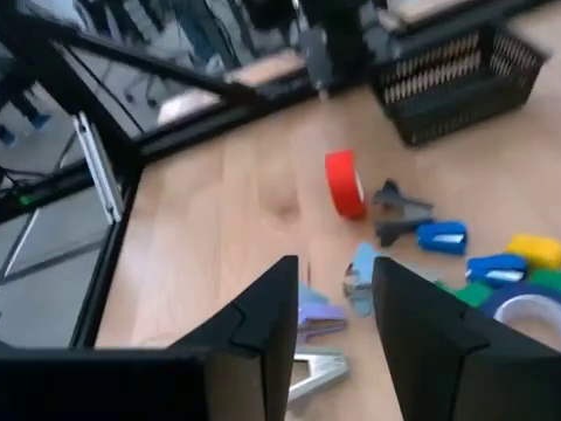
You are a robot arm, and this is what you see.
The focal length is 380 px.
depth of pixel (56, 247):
2.04 meters
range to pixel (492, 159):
0.34 meters
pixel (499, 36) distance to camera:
0.39 meters
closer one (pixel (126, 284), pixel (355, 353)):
pixel (355, 353)
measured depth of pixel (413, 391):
0.08 meters
